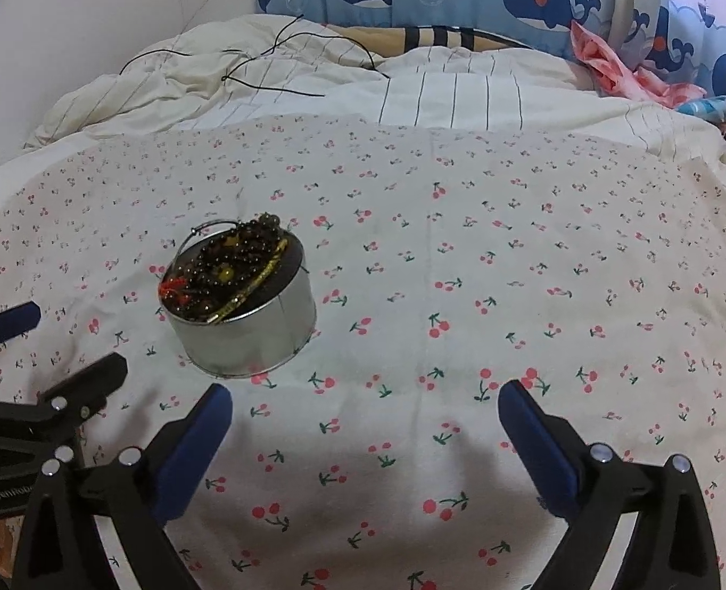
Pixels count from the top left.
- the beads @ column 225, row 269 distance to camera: 7.0 inches.
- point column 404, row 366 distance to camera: 6.9 inches.
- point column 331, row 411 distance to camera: 6.5 inches.
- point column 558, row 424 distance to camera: 3.0 inches.
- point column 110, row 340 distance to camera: 7.4 inches.
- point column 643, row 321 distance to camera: 6.7 inches.
